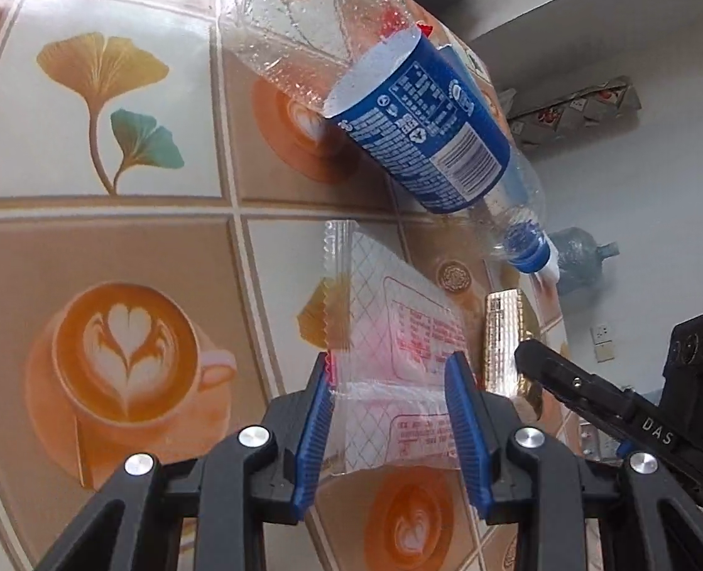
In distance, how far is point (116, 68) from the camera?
0.357ft

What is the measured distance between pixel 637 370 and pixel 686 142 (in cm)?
101.5

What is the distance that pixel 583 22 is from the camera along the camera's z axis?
953 millimetres

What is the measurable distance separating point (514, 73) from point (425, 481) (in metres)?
1.601

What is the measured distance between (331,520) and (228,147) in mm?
152

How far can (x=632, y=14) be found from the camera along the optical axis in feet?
2.837

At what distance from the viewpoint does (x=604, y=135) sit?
129.3 cm

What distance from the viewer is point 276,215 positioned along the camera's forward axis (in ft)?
0.501

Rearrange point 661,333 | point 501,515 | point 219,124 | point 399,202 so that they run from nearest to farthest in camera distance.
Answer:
point 501,515, point 219,124, point 399,202, point 661,333

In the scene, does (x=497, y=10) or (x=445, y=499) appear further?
(x=497, y=10)

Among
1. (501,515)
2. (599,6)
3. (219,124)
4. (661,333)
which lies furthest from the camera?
(661,333)

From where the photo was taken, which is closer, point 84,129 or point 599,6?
point 84,129

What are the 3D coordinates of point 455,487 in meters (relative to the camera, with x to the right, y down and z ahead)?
(0.057, 0.116, 0.193)

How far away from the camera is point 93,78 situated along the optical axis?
10.2 centimetres

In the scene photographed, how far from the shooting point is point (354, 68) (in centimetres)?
14.2

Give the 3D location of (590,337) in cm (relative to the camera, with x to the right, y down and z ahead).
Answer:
(105.7, 24.3, 147.5)

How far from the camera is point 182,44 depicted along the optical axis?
0.432 ft

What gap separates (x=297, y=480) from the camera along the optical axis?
7.5 cm

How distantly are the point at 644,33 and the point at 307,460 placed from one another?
1826 millimetres

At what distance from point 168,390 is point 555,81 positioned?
182.7cm

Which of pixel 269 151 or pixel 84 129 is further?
pixel 269 151

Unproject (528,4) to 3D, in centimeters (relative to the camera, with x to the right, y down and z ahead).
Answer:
(54.9, -91.1, 90.5)

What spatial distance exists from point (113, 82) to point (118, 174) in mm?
39
